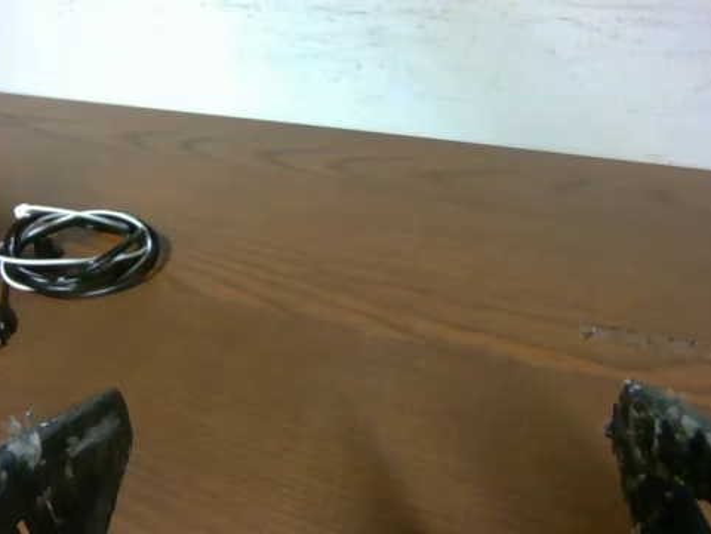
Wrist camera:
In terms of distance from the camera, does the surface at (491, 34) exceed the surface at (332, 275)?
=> yes
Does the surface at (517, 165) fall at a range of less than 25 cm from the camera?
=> no
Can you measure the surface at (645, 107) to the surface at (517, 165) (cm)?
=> 13.8 cm
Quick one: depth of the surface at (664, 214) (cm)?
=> 43.3 cm
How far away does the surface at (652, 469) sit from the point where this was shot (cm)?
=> 8.2 cm
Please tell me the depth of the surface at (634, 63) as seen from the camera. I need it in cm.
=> 46.9 cm
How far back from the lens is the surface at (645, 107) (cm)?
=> 48.7 cm
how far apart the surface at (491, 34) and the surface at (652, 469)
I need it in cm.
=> 50.8 cm
